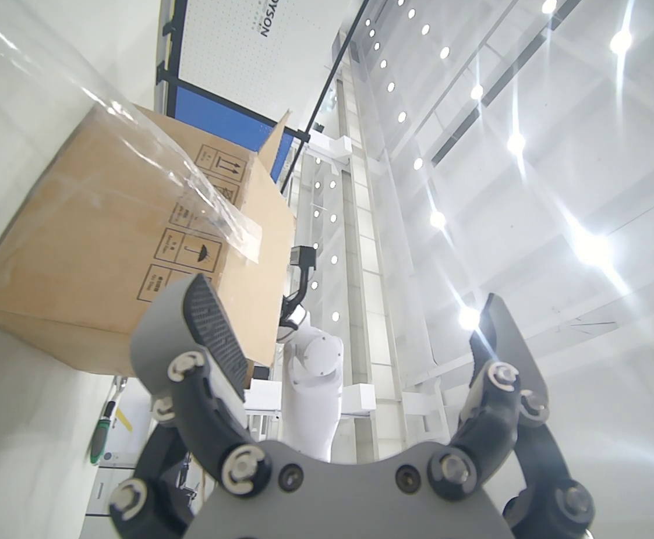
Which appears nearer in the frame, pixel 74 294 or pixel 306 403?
pixel 74 294

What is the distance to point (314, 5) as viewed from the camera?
173.3 cm

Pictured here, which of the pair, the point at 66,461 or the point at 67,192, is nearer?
the point at 67,192

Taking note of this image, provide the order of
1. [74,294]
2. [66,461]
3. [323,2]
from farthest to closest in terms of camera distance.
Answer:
[323,2], [66,461], [74,294]

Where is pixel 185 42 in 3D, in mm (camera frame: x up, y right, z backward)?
(1533, -960, -1914)

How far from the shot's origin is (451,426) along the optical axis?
5.72m

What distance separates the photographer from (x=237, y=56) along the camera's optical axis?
1966mm

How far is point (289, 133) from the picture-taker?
2.36m

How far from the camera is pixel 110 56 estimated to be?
288mm

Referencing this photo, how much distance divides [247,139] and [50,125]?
243.5 cm

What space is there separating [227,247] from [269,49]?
223.7 centimetres

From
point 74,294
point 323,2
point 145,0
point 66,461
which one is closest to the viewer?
point 74,294

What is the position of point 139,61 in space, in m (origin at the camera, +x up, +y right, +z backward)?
(0.256, -0.232, -0.350)

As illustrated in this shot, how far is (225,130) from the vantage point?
7.770 feet

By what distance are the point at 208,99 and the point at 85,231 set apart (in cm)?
243.6

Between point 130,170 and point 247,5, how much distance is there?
2169 mm

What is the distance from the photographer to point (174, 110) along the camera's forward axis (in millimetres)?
2272

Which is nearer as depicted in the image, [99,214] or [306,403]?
[99,214]

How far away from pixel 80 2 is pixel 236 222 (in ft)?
0.69

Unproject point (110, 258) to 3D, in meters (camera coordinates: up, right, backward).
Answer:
(0.009, -0.177, -0.235)

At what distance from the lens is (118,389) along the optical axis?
670 mm

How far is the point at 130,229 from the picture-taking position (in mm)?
248

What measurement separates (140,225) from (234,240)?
0.259ft
